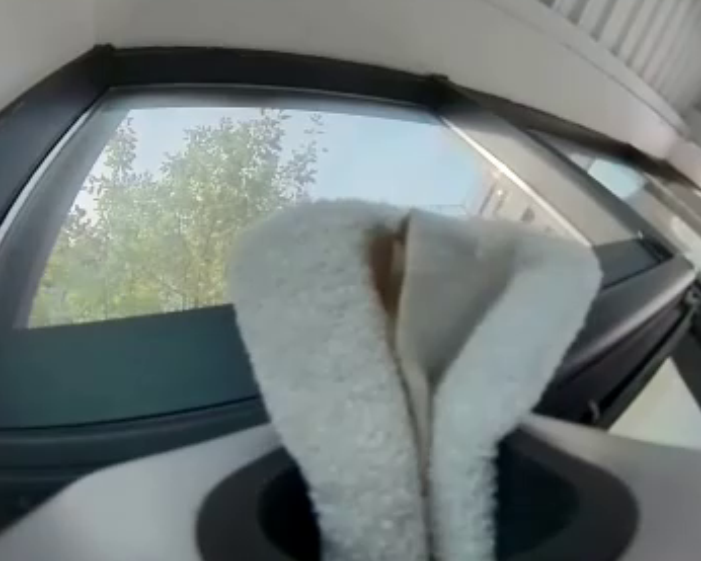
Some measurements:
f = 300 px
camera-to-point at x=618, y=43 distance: 930 mm.
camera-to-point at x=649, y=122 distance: 1218 mm.
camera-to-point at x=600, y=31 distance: 880 mm.
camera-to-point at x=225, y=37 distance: 586 mm.
